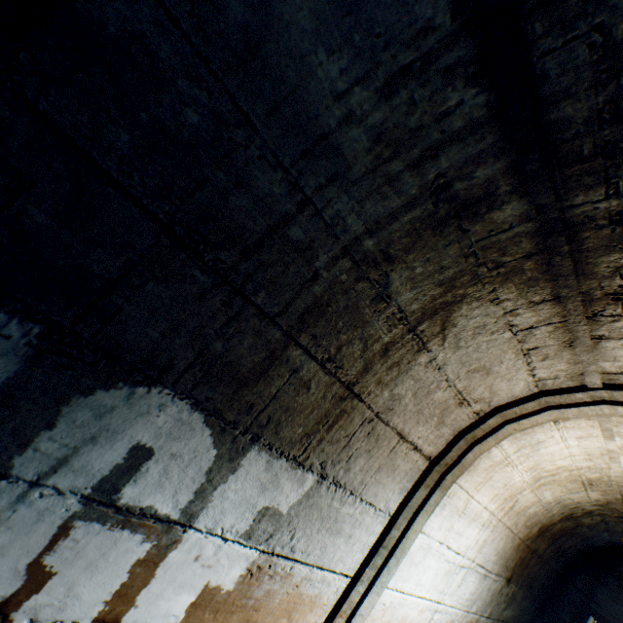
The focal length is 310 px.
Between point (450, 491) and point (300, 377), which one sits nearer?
point (300, 377)

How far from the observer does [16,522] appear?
2.46 ft

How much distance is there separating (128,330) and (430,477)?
1544 mm

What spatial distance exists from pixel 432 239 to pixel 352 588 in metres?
1.61

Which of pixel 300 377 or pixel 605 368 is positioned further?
pixel 605 368

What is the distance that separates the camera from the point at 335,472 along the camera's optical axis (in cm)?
128

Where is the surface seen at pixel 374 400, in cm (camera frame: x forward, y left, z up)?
(127, -26, -36)

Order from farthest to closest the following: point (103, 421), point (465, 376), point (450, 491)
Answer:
point (450, 491), point (465, 376), point (103, 421)

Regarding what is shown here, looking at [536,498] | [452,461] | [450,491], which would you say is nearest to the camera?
[452,461]

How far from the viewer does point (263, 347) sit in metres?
0.98

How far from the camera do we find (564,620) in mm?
3256

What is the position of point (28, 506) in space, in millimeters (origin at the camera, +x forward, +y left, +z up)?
(757, 687, -474)

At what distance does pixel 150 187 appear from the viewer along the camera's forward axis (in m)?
0.72

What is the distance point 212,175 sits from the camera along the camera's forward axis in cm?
76

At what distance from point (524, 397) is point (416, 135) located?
4.48ft

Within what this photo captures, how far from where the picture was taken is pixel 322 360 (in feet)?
3.60

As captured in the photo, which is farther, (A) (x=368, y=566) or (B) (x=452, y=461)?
(B) (x=452, y=461)

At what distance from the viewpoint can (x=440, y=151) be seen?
801 mm

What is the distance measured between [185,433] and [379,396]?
74 centimetres

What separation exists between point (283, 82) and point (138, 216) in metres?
0.45

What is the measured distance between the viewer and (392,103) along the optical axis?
74 cm

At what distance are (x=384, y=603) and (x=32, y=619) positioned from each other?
1.63 metres

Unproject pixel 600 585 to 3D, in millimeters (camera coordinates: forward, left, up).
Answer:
(3252, -3013, -2861)
